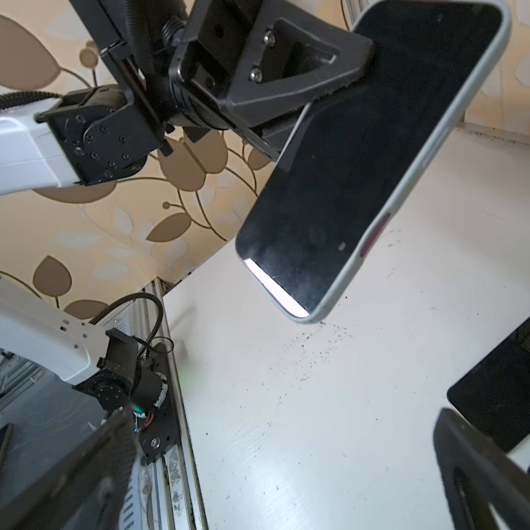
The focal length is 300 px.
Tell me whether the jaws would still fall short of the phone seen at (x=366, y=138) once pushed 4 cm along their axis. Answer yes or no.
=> Yes
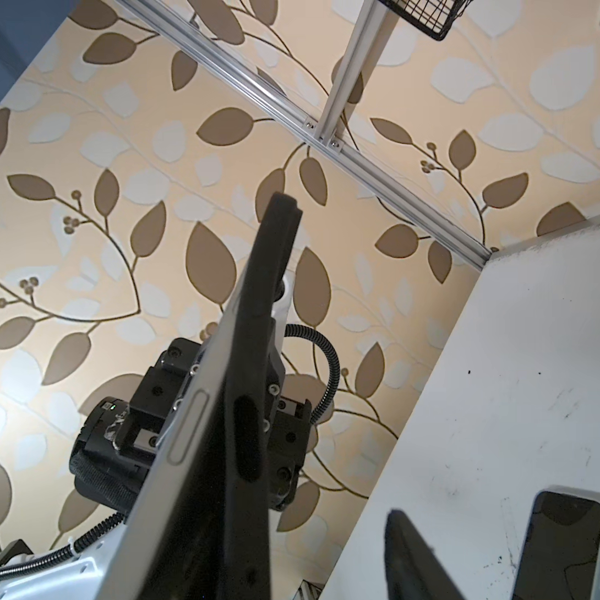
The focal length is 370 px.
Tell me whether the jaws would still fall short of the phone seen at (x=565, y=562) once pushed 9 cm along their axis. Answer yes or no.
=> Yes
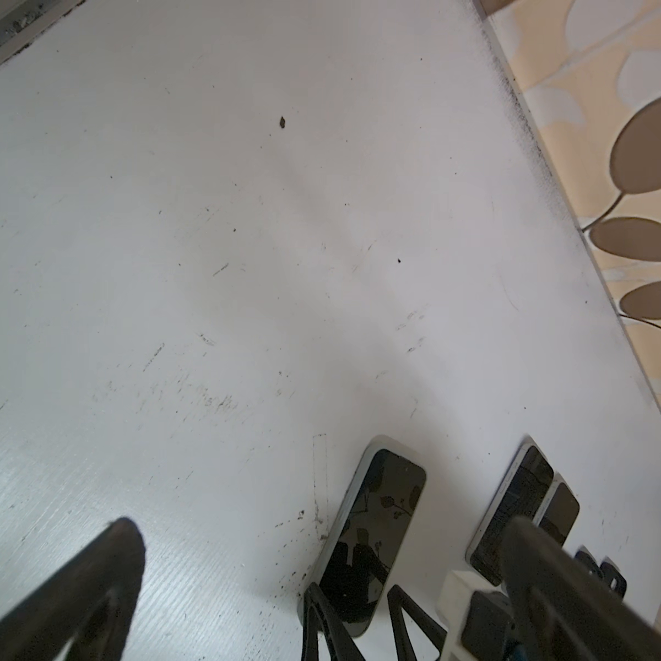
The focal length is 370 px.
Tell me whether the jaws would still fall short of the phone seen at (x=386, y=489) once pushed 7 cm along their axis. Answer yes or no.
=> Yes
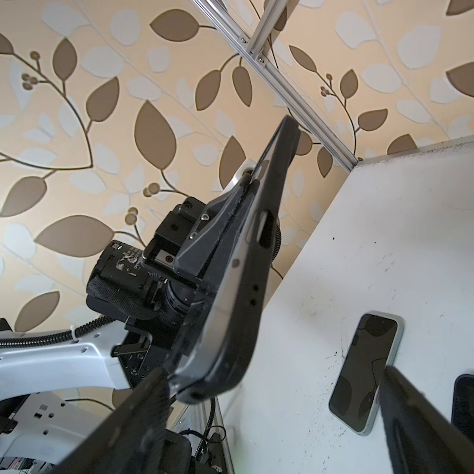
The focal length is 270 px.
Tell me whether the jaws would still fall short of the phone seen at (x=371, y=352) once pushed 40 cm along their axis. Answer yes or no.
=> No
